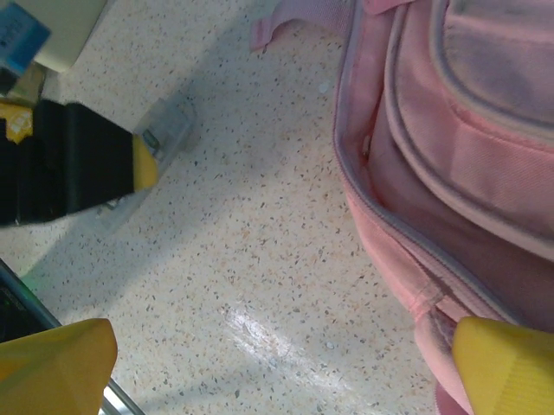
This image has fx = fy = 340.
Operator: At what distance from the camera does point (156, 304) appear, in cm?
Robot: 27.1
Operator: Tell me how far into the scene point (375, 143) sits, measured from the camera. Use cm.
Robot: 17.1
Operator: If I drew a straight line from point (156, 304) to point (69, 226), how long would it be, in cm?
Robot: 13.6
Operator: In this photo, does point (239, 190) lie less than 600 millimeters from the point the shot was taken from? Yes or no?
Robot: Yes.
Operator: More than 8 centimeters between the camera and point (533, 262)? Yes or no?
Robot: Yes.
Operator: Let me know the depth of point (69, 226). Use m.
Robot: 0.330
